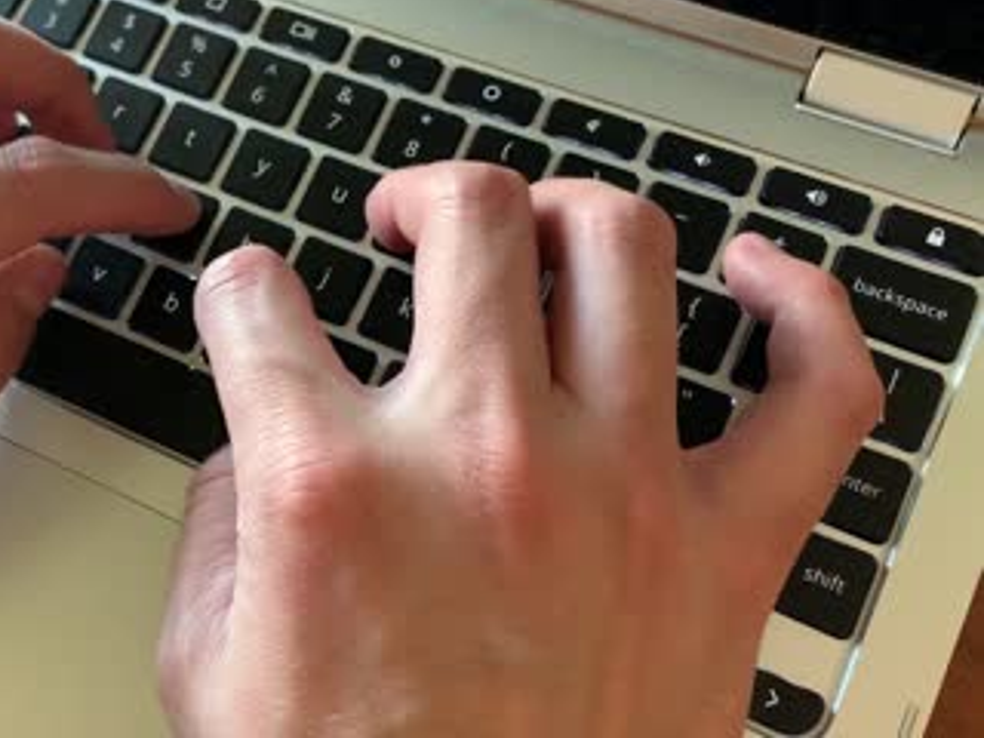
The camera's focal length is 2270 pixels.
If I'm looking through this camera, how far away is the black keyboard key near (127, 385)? About 514 millimetres.
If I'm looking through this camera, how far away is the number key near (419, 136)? About 524 millimetres.
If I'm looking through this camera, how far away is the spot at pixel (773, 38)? About 509 millimetres.
